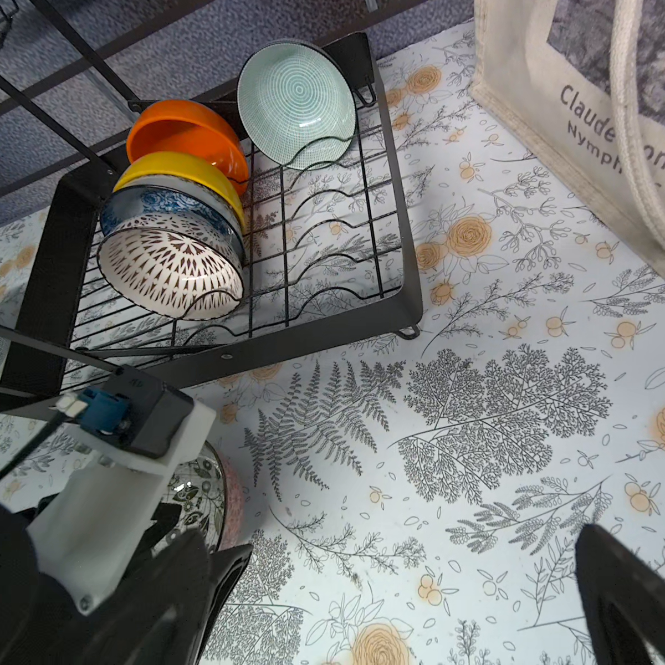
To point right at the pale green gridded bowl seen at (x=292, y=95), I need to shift 10 cm to the left and 12 cm up.
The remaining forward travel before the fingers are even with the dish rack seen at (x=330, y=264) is 29 cm.
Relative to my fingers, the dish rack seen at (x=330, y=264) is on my left.
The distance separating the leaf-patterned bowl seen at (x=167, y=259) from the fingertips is 37 cm.
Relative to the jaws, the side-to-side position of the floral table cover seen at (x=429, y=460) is 3 cm to the right.
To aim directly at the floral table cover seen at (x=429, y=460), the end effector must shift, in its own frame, down.
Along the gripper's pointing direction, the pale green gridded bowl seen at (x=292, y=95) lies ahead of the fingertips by 37 cm.
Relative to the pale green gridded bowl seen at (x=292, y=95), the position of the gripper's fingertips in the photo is lower.
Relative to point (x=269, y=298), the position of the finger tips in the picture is lower.
